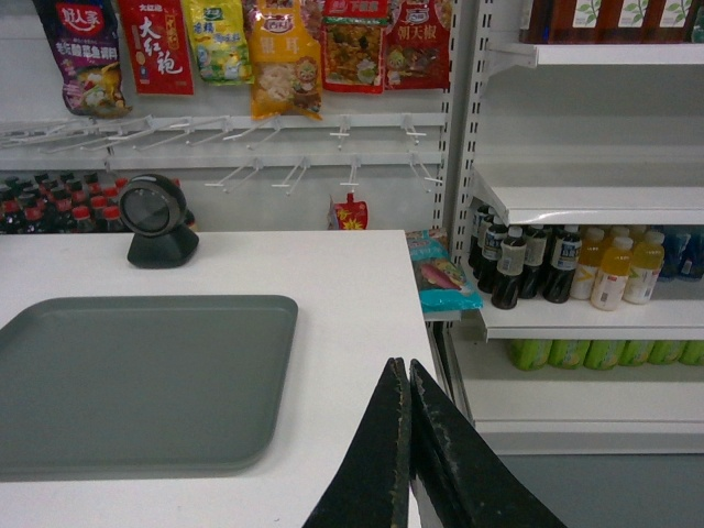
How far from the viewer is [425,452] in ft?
0.26

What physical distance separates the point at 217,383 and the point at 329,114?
830mm

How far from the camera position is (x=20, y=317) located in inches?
21.27

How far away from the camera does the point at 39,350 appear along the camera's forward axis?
1.654 ft

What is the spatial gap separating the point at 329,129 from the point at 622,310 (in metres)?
0.86

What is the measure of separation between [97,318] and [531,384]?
42.75 inches

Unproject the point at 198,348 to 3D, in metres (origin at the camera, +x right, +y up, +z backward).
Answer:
(-0.185, -0.087, -0.504)

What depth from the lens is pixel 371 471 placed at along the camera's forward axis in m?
0.07

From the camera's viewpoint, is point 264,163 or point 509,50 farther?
point 264,163

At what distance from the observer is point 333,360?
48.9 cm

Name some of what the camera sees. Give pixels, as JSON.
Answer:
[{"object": "store shelf", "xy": [594, 205]}]

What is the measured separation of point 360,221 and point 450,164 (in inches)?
11.35

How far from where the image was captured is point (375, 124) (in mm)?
1119

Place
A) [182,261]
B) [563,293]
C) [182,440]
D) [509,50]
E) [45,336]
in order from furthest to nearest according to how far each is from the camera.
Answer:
1. [563,293]
2. [509,50]
3. [182,261]
4. [45,336]
5. [182,440]

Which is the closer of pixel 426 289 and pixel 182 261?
pixel 182 261

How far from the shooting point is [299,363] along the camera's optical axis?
486mm

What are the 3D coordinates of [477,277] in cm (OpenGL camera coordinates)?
(31.6, -1.6, -119.2)

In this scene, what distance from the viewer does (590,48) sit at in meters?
0.73
